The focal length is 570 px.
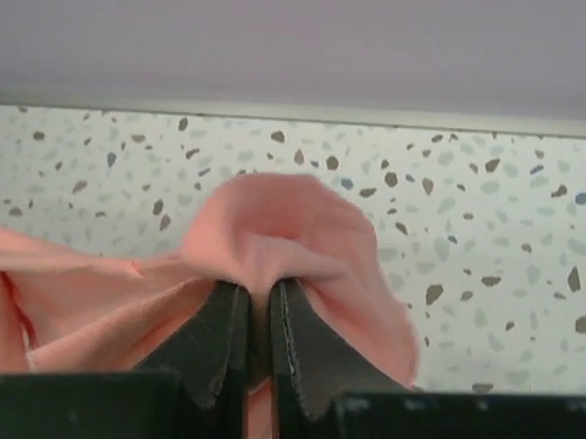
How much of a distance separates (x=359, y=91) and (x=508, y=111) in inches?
6.74

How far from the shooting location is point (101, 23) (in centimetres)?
63.5

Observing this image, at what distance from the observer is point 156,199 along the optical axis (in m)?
0.682

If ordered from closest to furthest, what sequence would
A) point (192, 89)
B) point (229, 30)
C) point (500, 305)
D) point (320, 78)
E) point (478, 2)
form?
point (478, 2)
point (500, 305)
point (229, 30)
point (320, 78)
point (192, 89)

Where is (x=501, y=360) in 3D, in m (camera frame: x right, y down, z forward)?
(0.199, 0.135, 0.553)

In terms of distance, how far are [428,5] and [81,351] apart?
497mm

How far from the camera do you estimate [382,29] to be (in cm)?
57.3

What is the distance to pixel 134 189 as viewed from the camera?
2.272ft

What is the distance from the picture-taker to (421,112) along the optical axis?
67.6 cm

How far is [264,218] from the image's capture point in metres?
0.145

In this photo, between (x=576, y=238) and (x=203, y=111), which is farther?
(x=203, y=111)

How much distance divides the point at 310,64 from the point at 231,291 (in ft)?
1.829

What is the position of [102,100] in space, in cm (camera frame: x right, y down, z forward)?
(-26.1, -16.4, 76.1)

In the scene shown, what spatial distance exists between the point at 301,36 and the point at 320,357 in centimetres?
56.0

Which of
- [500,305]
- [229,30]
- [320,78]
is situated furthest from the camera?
[320,78]

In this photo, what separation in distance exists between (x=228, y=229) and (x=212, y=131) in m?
0.595

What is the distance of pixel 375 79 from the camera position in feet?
2.123

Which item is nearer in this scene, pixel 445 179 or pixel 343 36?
pixel 343 36

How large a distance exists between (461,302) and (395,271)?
0.238ft

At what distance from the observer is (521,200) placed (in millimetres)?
617

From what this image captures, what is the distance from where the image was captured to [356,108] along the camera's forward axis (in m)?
0.691

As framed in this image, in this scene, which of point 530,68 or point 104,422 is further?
point 530,68

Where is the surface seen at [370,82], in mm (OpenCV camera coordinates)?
(89, -158, 654)
